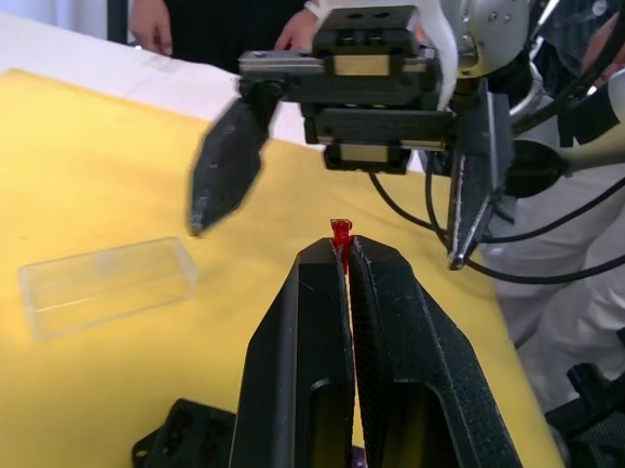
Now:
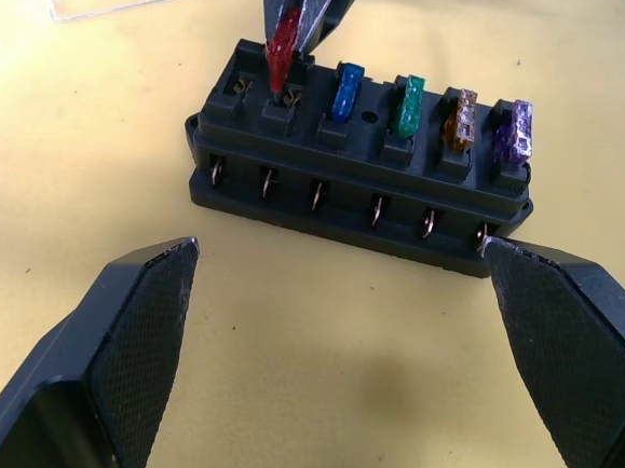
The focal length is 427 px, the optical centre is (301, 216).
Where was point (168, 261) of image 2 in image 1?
on the gripper
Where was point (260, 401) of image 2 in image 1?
out of view
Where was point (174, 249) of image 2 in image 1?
on the gripper
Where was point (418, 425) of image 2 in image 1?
out of view
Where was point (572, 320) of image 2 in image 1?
on the gripper
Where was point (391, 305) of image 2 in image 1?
out of view
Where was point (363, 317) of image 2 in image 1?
out of view
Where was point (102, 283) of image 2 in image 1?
on the gripper
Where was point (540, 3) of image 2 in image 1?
hidden
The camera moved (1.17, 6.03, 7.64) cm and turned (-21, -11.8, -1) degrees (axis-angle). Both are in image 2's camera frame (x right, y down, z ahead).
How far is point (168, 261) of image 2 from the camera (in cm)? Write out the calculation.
In image 1: it moves with the camera, so can't triangulate
Depth ≈ 8.2 cm
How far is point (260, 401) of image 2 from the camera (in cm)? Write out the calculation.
In image 1: out of view, so can't triangulate
Depth ≈ 10.7 cm
